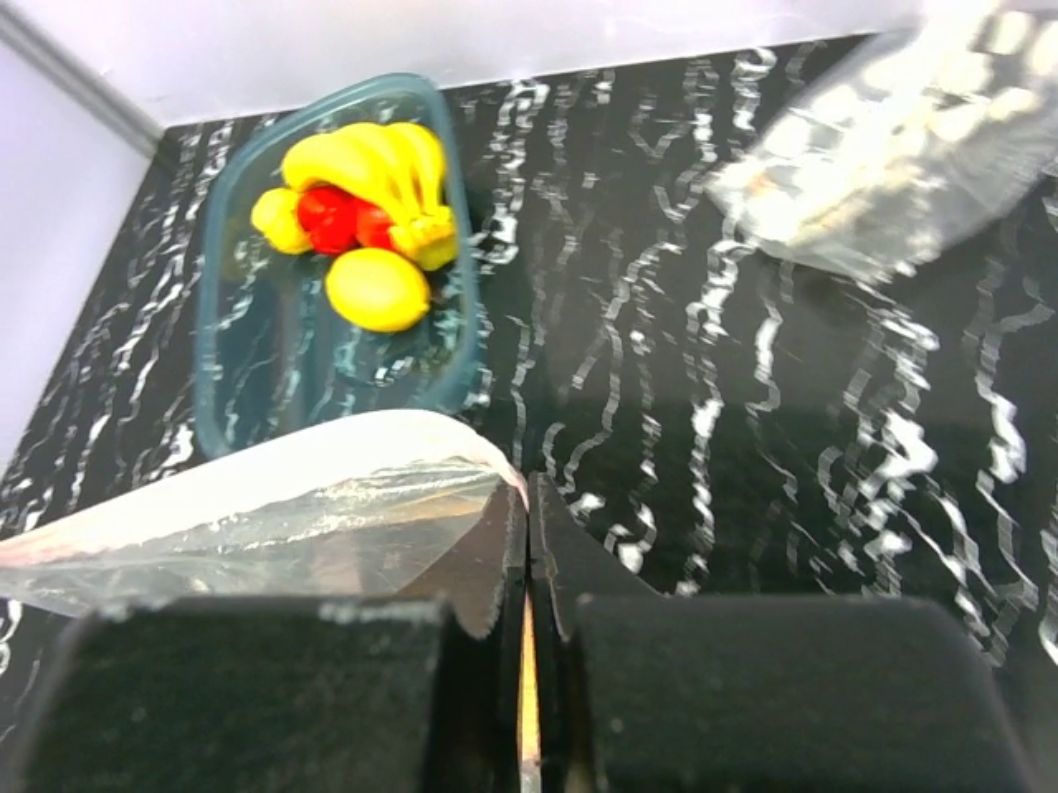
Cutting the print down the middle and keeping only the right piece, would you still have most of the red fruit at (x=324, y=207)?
no

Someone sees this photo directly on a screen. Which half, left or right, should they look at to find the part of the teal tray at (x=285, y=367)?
left

